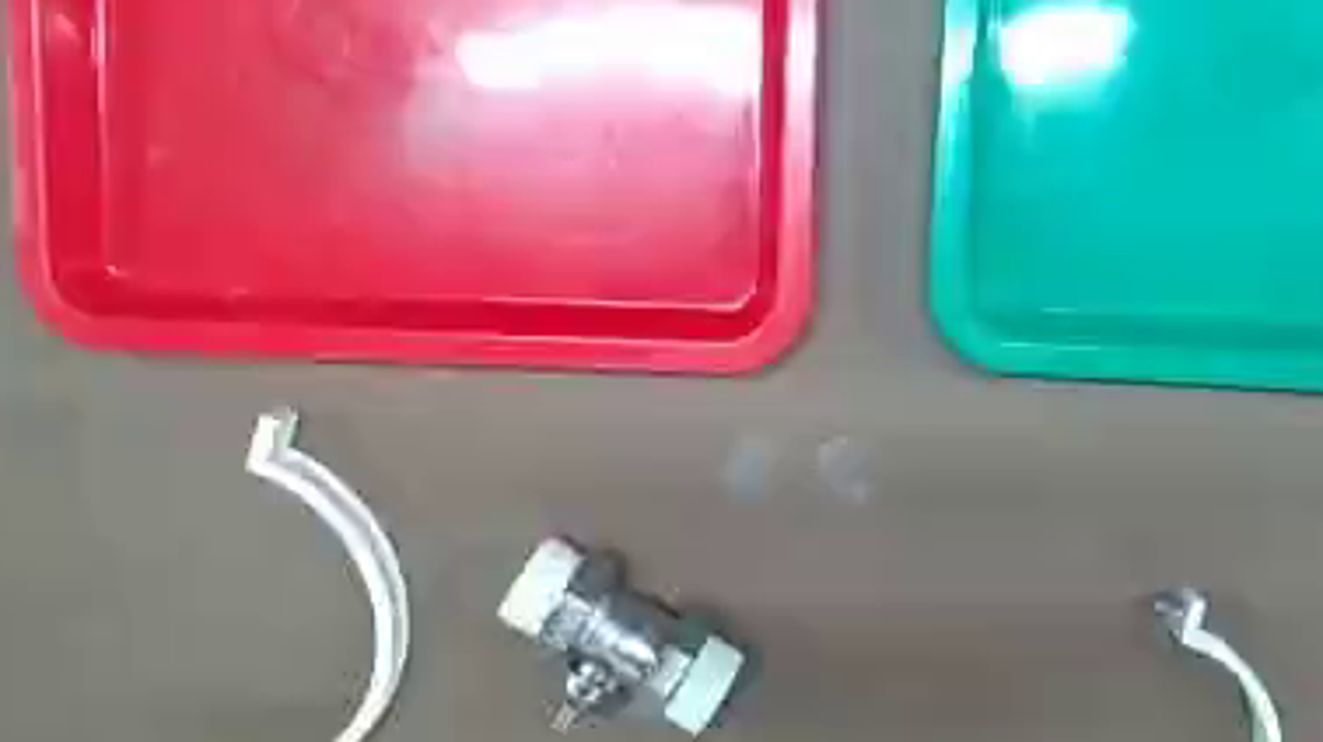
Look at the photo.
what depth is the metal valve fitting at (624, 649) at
Roughly 56.6 cm.
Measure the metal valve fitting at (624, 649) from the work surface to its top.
It's 4.6 cm tall.
